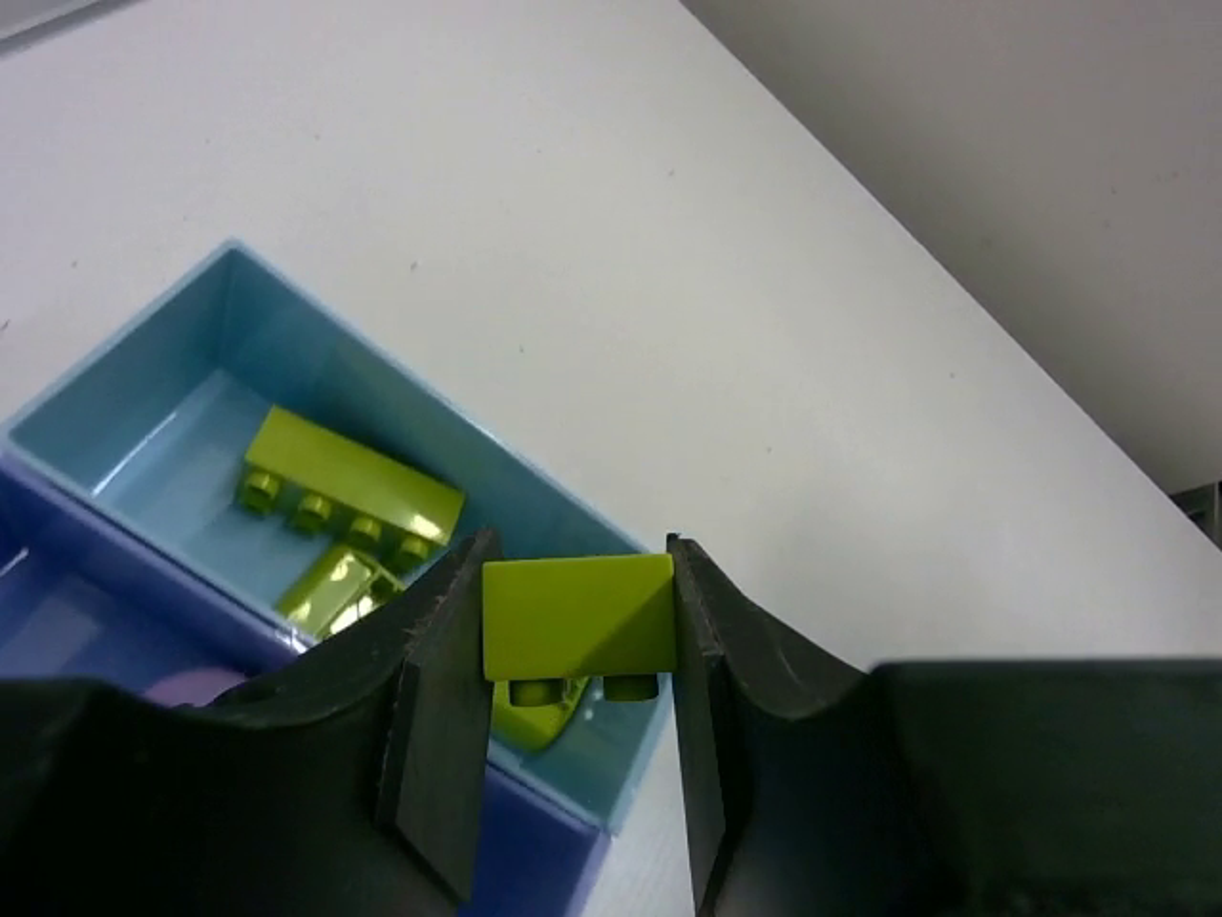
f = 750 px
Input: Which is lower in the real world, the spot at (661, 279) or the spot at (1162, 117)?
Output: spot at (661, 279)
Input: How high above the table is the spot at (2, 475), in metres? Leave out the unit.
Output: 0.069
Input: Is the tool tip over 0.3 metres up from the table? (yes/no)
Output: No.
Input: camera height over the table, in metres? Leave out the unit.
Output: 0.254
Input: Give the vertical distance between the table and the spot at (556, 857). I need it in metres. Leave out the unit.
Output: 0.059
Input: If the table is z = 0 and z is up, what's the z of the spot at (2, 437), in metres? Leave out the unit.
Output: 0.073
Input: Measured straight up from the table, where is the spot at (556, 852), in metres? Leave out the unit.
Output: 0.059
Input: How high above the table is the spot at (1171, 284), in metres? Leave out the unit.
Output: 0.072
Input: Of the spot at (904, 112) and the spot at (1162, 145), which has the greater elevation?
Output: spot at (1162, 145)
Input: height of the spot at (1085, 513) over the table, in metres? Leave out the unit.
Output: 0.000
